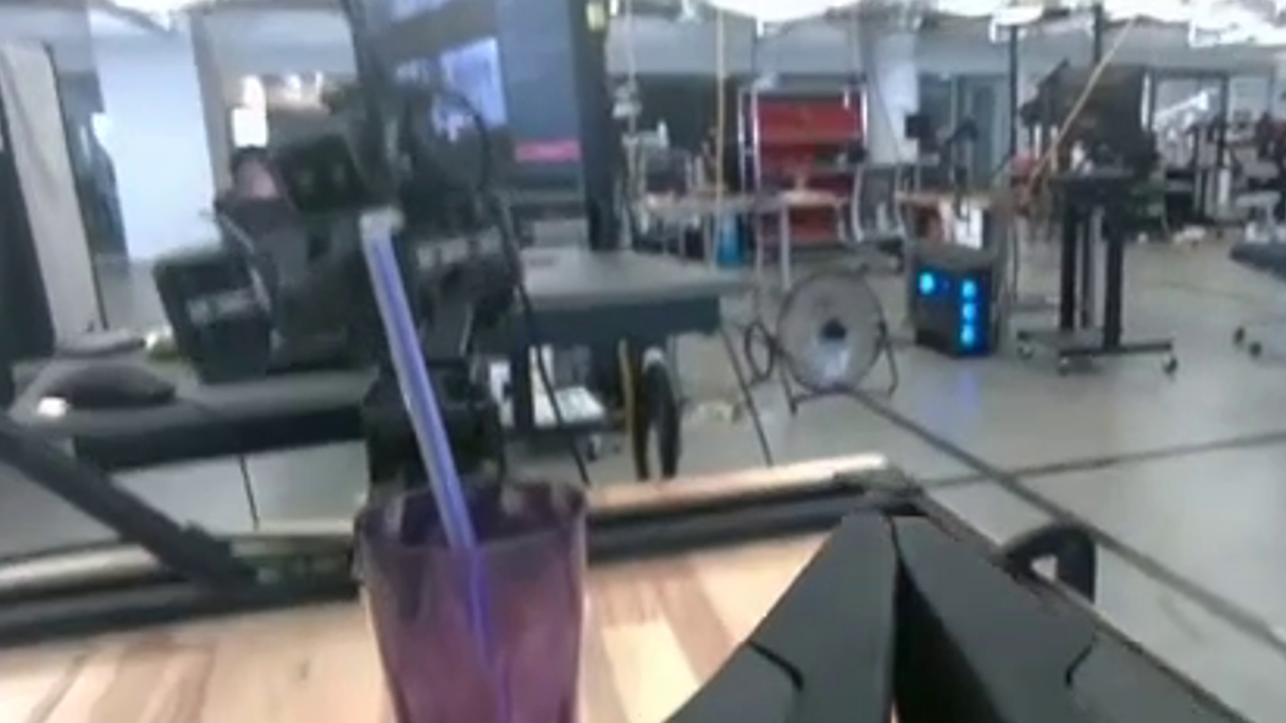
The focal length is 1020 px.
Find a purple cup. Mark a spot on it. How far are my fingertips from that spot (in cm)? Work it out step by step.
Where the fingertips would meet: at (894, 555), depth ≈ 10.9 cm
Purple cup: at (474, 615), depth ≈ 38.4 cm
Forward = object depth - fingertip depth = 38.4 - 10.9 = 27.5 cm
Right of the fingertips ≈ -13.3 cm
Down from the fingertips ≈ 7.0 cm
Total distance = √(forward² + right² + down²) = √(27.5² + (-13.3)² + 7.0²) = 31.3 cm
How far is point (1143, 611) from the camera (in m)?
2.468
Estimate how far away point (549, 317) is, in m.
1.137
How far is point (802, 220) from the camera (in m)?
5.713
